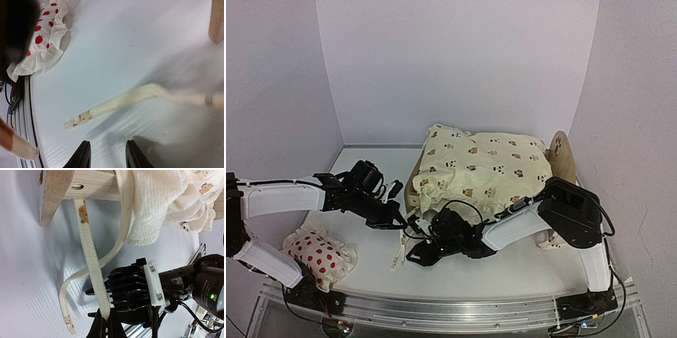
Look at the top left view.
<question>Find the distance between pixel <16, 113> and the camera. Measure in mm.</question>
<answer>226 millimetres</answer>
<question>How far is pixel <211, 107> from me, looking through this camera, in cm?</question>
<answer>7.2 centimetres</answer>
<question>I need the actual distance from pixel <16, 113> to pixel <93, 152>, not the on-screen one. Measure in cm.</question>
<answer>23.8 centimetres</answer>
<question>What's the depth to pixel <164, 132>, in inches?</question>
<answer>3.4 inches</answer>
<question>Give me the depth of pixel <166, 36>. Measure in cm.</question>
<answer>11.2 centimetres</answer>
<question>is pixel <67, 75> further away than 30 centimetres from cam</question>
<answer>no</answer>
